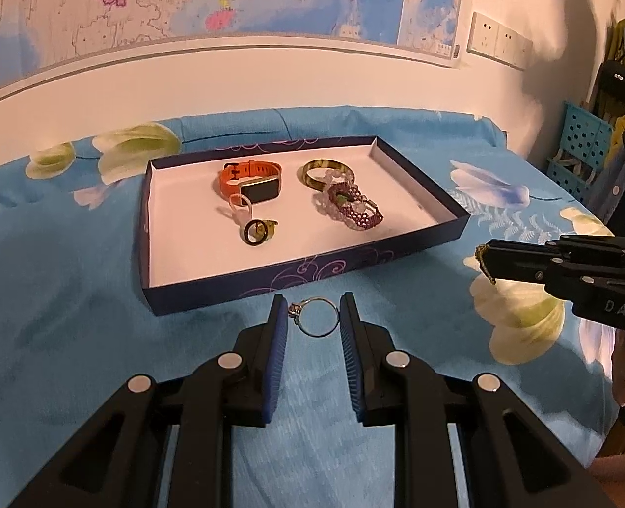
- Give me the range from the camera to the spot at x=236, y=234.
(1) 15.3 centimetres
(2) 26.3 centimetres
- (2)
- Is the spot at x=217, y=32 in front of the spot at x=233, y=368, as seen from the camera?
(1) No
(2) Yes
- (1)
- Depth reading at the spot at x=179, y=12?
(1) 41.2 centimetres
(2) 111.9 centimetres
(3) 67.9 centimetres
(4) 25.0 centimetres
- (4)
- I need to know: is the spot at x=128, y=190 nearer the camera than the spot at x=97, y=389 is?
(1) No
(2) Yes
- (1)
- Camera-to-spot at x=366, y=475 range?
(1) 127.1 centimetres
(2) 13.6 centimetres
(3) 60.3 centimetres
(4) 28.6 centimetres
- (2)
